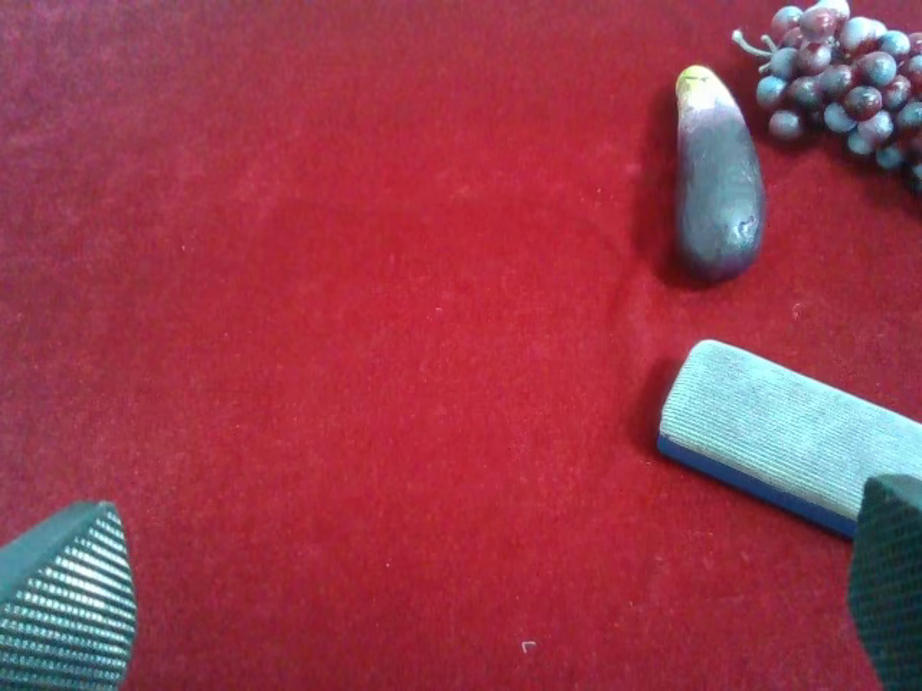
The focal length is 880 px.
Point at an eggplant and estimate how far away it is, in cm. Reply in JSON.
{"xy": [722, 193], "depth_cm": 43.4}
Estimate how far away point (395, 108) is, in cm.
52.8
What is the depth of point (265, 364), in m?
0.43
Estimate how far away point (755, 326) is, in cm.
44.0
